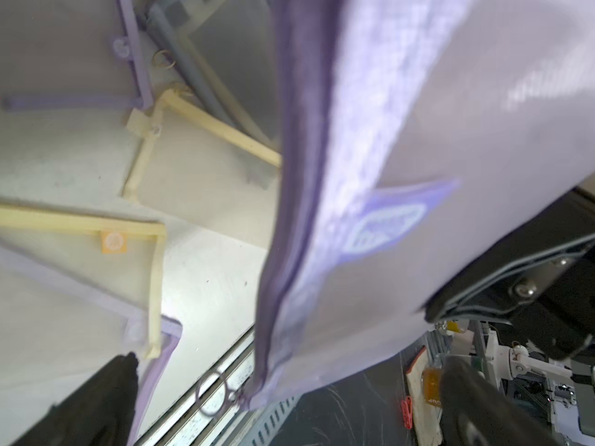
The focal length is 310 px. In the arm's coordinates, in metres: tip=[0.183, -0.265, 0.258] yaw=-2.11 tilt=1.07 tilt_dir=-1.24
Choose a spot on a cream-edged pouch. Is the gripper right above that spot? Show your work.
Cream-edged pouch: at (144, 229)
Where the gripper would land: (58, 321)
Gap right in the image ≈ 0.056 m
Gap up in the image ≈ 0.076 m
Image right, in the arm's axes = (cos(yaw), sin(yaw)) = (cos(-2.11), sin(-2.11)) = (-0.513, -0.858)
Image up, in the arm's axes = (-sin(yaw), cos(yaw)) = (0.858, -0.513)
Move = gap right × image right + gap up × image up = 0.056 × (-0.513, -0.858) + 0.076 × (0.858, -0.513) = (0.036, -0.087) m
New position = tip + move = (0.183, -0.265) + (0.036, -0.087) = (0.219, -0.352) m
Distance to move = √(0.036² + (-0.087)²) = 0.094 m
Lined up (within 0.02 m)? 0.094 ≥ 0.02, so no
